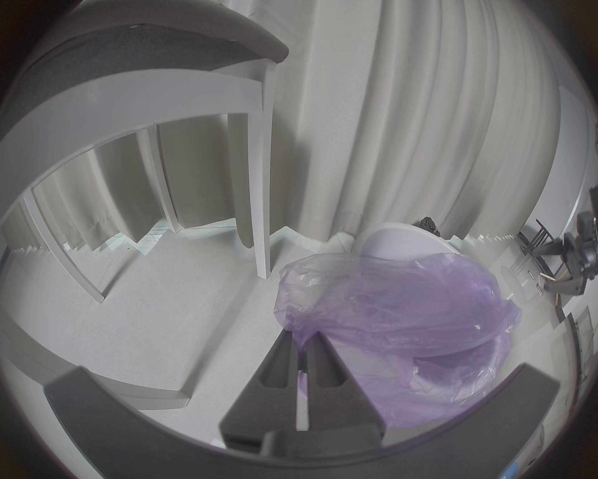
Which is the more distant of the surface at (207,161) and the surface at (190,244)? Answer: The surface at (190,244) lies farther out.
Quick one: depth of the surface at (170,211) in centimeters? Answer: The camera is 43.7 centimetres from the surface at (170,211).
Distance of the surface at (252,189) from the lens in centimeters? Answer: Somewhere near 25.5 centimetres.
Depth to the surface at (220,149), please. (Unit: centimeters) Answer: It's 37.3 centimetres away.
Give me the depth of the surface at (168,232). (Unit: centimeters) Answer: Estimated at 49.2 centimetres.
Need depth of the surface at (446,252) from the camera. (Unit: centimeters) Answer: 20.2 centimetres, roughly.
